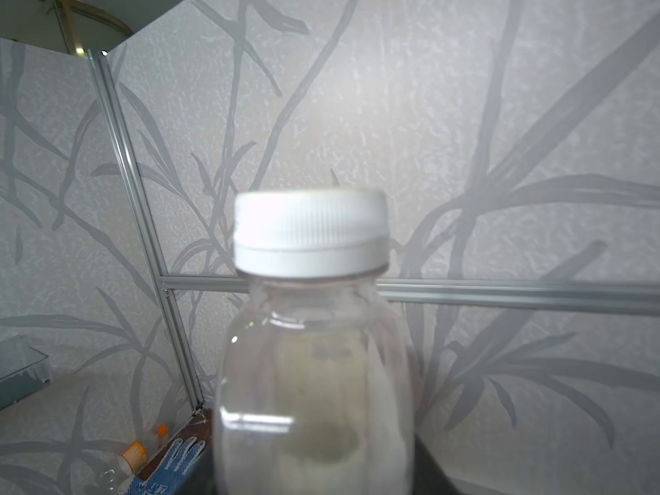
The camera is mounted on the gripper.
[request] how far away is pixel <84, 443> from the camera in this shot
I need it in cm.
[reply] 60.9
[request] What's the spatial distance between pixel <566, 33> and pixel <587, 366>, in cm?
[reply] 43.1
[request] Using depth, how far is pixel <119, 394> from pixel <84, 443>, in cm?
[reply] 10.8
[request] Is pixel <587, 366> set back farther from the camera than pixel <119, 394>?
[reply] No.
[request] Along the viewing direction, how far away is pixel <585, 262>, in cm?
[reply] 41.3
